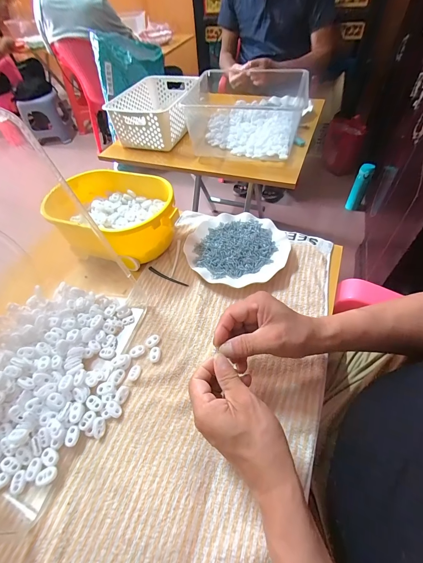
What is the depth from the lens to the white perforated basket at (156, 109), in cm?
84.2
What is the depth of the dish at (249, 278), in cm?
49.6
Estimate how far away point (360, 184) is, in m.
1.244
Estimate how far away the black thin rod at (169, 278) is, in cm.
47.3
